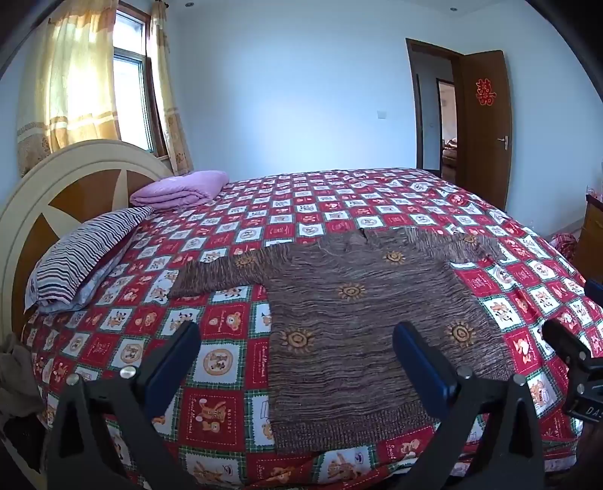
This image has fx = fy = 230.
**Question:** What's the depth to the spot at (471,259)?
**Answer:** 17.9 in.

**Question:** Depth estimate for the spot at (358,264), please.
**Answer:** 20.0 in.

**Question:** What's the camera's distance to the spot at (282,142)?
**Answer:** 84.1 in.

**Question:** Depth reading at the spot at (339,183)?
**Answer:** 46.2 in.

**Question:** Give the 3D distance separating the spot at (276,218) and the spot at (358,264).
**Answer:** 15.1 in.

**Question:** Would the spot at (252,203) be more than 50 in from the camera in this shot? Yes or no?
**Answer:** No.

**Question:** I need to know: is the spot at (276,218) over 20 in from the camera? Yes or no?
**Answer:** Yes.

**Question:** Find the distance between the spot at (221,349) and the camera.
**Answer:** 13.5 in.

